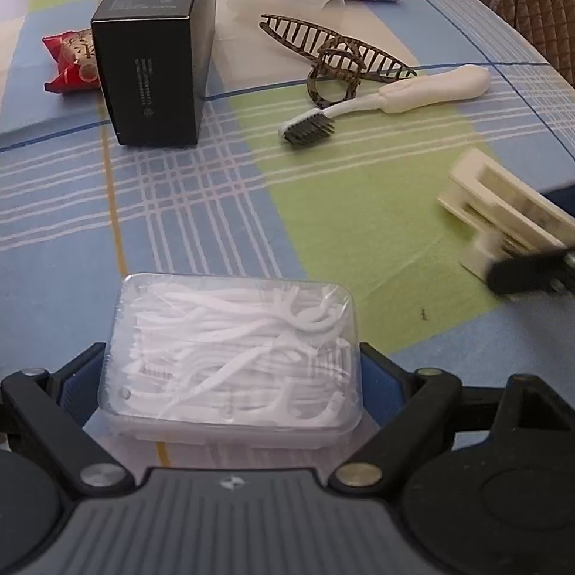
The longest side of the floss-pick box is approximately eighty-one millimetres.
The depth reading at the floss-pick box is one hundred thirty-three millimetres.
